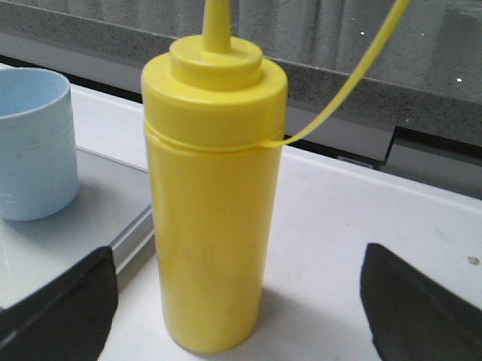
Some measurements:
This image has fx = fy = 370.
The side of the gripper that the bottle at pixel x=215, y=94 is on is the left.
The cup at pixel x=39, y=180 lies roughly 6.9 inches from the fingertips.
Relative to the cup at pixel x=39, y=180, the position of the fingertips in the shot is lower.
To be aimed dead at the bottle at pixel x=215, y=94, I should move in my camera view up.
